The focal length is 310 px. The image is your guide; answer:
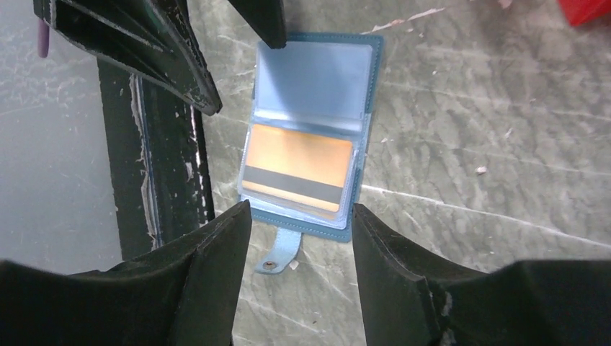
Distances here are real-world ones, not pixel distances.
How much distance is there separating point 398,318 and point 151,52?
0.16m

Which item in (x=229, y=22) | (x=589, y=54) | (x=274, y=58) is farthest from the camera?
(x=229, y=22)

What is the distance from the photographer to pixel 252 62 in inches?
10.79

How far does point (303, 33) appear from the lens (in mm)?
255

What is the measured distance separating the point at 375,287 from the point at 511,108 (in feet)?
0.58

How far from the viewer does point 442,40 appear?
0.717ft

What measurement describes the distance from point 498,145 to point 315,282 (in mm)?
169

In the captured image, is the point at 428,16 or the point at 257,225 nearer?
the point at 428,16

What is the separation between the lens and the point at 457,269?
0.07 m

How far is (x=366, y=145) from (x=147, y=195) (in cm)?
22.5

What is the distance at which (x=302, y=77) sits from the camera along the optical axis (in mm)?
246

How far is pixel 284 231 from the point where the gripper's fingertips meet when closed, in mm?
118

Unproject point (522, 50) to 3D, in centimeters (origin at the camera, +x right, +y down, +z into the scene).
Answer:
(13.8, -7.9, 20.1)

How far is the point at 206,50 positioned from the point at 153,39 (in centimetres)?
15.3

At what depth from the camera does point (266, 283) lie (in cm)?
27.2

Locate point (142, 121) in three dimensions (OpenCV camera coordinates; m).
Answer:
(-0.172, -0.051, 0.316)

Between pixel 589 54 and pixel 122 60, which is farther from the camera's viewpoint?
pixel 589 54

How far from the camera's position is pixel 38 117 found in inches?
14.90

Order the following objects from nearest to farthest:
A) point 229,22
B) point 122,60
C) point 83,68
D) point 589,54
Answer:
point 122,60 < point 589,54 < point 229,22 < point 83,68

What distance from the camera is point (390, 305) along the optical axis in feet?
0.24

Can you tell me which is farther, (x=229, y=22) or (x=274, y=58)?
(x=229, y=22)

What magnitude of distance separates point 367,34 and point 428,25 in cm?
4.3

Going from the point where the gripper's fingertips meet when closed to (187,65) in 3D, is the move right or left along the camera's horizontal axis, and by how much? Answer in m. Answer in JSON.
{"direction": "left", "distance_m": 0.055}

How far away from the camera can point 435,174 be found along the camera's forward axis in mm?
221

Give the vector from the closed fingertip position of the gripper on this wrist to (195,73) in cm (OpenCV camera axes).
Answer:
(-5.2, -6.8, 0.7)

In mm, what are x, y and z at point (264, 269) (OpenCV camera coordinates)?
(-40, 84, 268)

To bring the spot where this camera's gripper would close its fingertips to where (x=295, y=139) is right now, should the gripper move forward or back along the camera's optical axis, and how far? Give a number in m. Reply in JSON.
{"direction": "forward", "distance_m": 0.099}
